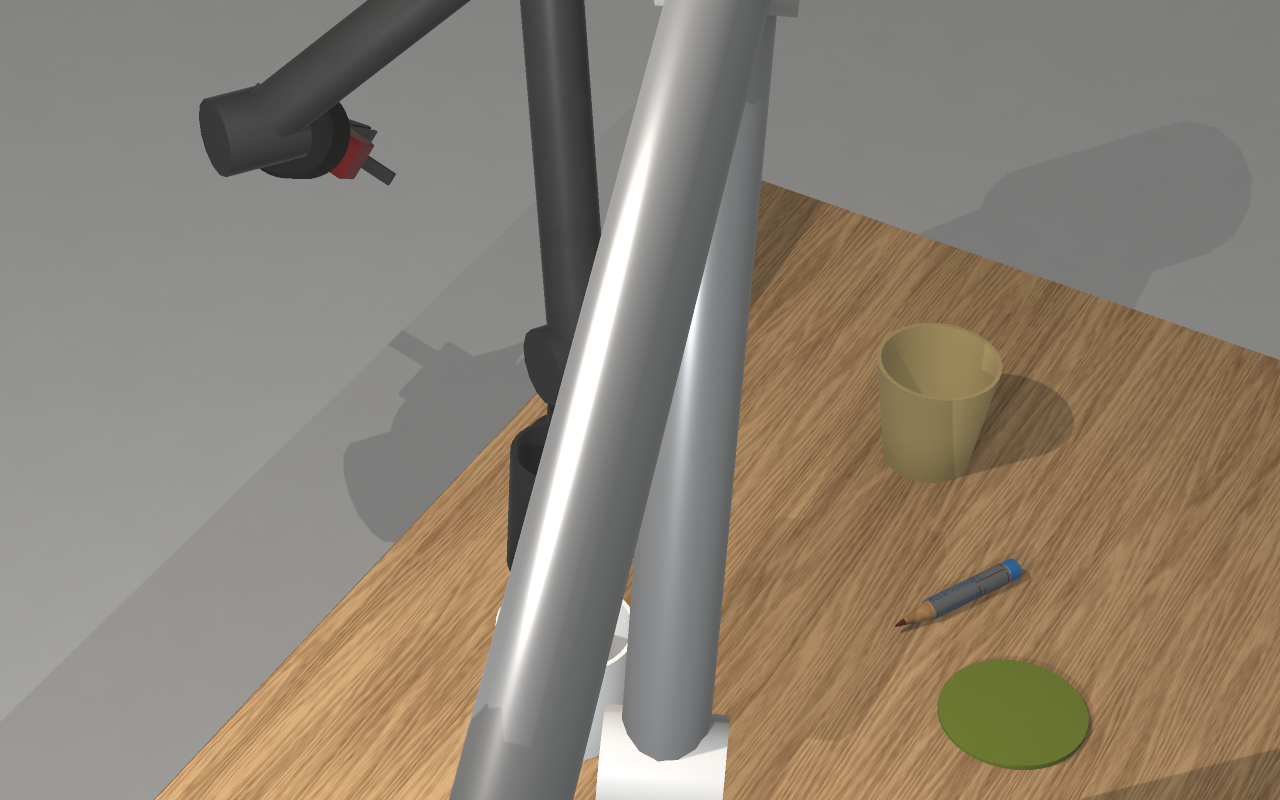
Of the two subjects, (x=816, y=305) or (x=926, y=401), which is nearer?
(x=926, y=401)

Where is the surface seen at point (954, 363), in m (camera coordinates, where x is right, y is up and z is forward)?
(0.228, 0.026, 2.198)

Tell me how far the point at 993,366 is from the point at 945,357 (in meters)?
0.046

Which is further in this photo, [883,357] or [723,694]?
[883,357]

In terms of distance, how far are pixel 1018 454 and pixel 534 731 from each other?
3.252 ft

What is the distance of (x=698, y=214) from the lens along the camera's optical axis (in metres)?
1.426

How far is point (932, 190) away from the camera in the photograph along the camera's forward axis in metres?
3.594

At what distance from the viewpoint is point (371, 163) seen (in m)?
2.210

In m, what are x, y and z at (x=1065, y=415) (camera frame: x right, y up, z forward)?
(0.316, -0.012, 2.253)

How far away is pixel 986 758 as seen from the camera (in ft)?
6.446

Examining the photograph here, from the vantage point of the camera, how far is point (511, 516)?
205.6 cm

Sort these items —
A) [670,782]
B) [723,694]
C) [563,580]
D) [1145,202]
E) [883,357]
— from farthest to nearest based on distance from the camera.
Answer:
1. [1145,202]
2. [883,357]
3. [723,694]
4. [670,782]
5. [563,580]

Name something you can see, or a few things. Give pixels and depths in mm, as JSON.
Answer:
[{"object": "cup", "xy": [934, 398], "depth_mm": 2120}, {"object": "marker", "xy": [964, 592], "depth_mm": 2074}]

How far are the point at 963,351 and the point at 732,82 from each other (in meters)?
0.757

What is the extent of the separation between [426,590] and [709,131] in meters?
0.696

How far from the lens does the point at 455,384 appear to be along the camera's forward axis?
10.701 ft

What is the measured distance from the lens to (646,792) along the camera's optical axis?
173.9 centimetres

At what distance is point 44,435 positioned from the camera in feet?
10.368
